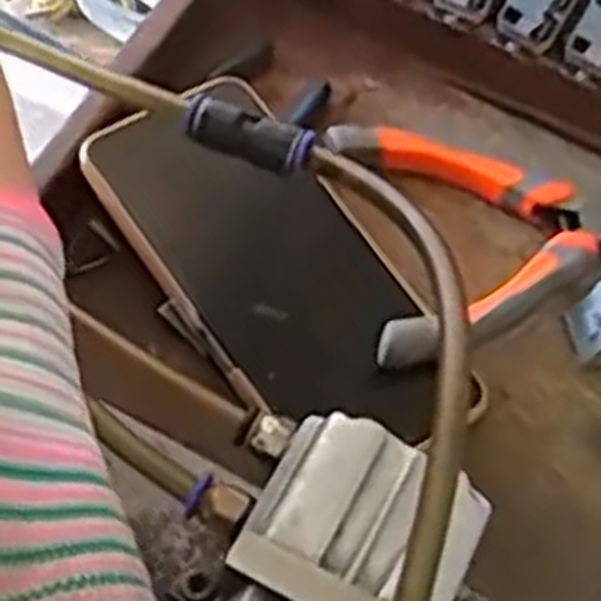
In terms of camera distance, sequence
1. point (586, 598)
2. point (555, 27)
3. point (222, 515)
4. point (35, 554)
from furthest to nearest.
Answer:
point (555, 27) → point (586, 598) → point (222, 515) → point (35, 554)

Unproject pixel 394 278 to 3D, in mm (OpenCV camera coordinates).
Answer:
(35, -8, 427)

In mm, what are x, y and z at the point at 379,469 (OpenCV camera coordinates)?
(21, 46, 308)

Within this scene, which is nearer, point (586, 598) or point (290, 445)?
point (290, 445)

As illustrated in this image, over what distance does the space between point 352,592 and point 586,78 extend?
0.820 ft

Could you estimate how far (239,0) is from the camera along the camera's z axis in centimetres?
48.5

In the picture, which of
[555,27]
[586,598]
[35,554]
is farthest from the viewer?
[555,27]

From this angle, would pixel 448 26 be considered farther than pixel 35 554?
Yes

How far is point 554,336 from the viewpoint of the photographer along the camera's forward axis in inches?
17.09

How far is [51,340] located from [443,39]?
26.5 centimetres

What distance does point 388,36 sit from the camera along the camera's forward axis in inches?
18.91

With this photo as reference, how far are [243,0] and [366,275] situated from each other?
138 millimetres

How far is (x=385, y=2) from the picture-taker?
1.553 feet

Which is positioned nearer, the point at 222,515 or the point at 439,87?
the point at 222,515

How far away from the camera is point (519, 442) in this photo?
0.413 m

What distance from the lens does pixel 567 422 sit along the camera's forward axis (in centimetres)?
41.8

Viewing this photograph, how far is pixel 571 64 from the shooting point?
45.5 centimetres

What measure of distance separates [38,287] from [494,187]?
23.1cm

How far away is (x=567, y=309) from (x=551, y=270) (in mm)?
19

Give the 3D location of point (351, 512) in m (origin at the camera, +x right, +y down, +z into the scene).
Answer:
(0.013, 0.056, 0.302)

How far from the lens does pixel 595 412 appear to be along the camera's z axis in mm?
422

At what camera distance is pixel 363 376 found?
0.401 meters

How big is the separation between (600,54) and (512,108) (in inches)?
1.76
